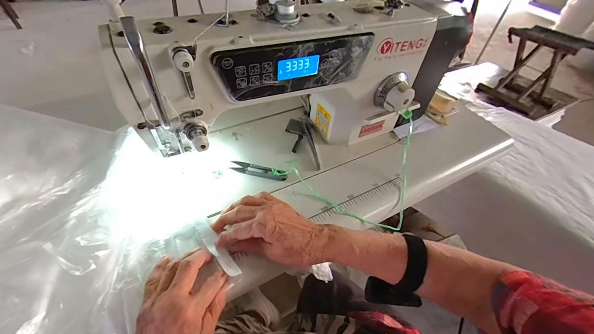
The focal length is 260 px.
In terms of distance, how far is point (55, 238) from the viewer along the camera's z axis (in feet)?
0.93

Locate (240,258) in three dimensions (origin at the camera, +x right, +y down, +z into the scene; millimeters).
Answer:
(-72, 117, 335)

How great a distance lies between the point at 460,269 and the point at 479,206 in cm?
45.8

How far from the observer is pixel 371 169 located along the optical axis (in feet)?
1.48

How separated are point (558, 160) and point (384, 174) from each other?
0.54 meters

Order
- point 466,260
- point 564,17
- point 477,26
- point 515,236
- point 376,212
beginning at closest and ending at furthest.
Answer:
point 466,260
point 376,212
point 515,236
point 564,17
point 477,26

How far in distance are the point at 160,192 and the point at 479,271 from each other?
1.361 feet

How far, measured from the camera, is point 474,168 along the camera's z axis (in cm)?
51.7

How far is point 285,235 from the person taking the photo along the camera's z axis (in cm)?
30.6

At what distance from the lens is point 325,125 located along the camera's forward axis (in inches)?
18.54

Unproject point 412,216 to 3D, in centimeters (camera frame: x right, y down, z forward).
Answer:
(47.8, 20.4, 108.5)

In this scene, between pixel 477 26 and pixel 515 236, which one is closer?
pixel 515 236

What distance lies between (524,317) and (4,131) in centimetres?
60.8

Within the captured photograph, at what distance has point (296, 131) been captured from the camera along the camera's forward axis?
0.49 meters

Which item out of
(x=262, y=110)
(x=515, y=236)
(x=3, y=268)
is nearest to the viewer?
(x=3, y=268)

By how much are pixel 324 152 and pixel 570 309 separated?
0.34m

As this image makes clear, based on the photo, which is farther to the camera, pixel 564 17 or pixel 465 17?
pixel 564 17

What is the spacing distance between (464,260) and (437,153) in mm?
422

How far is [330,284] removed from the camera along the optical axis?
1.773 ft

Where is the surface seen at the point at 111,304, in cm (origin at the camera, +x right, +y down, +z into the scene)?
(-18.9, 14.0, 26.7)

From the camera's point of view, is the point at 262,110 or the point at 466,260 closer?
the point at 466,260

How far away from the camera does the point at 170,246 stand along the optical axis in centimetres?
33.3

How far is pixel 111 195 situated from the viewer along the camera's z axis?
0.34 meters
